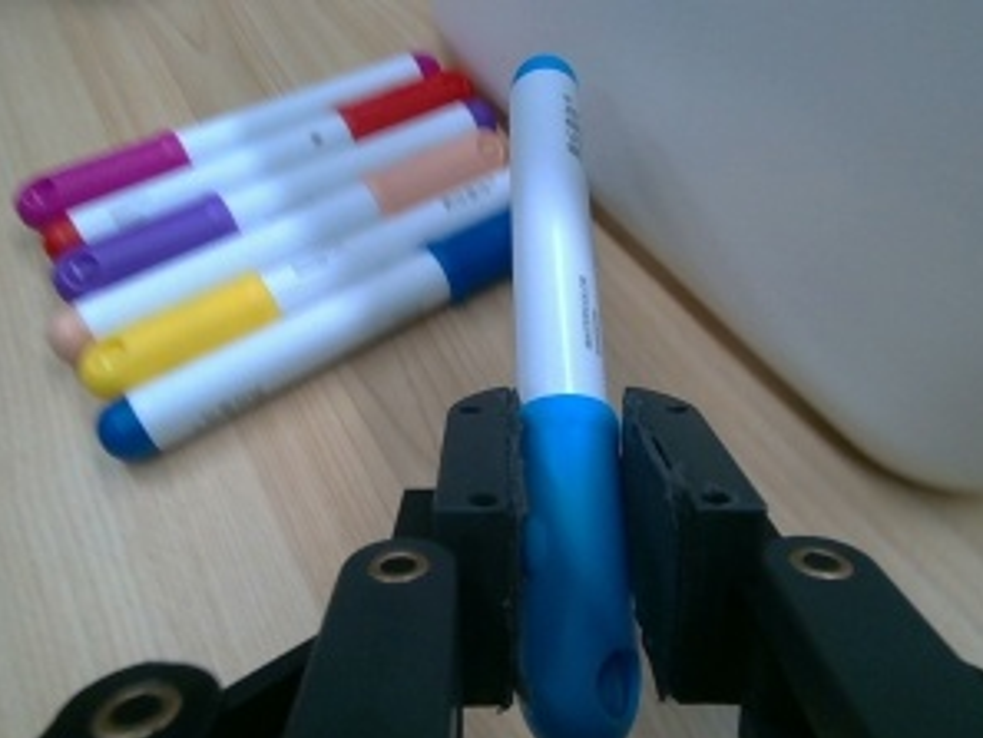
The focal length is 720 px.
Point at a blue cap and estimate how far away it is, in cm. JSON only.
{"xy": [471, 253], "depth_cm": 19.1}
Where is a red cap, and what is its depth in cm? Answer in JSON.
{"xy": [438, 91], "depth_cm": 22.9}
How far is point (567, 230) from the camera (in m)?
0.141
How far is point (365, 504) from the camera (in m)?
0.165
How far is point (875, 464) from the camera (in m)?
0.177
